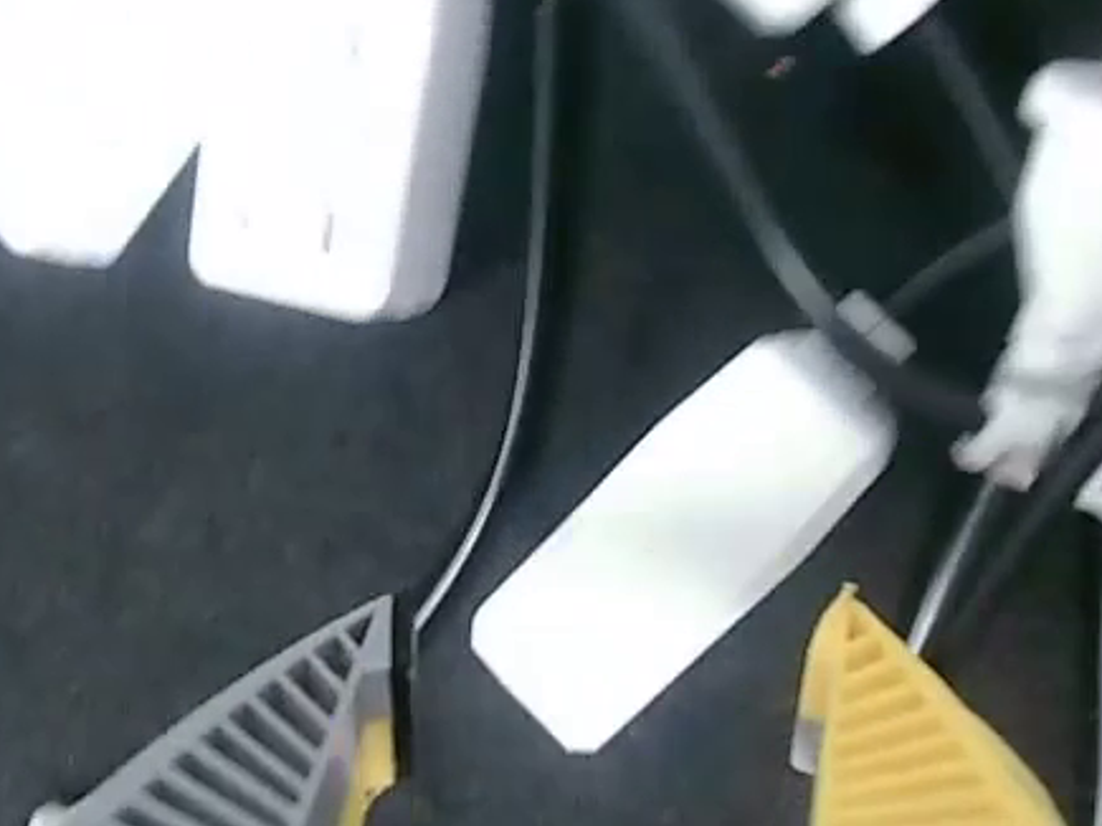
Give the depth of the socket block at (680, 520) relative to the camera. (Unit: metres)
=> I'd estimate 0.125 metres.
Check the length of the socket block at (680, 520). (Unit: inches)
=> Roughly 2.1 inches.
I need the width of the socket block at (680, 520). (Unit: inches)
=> roughly 0.8 inches
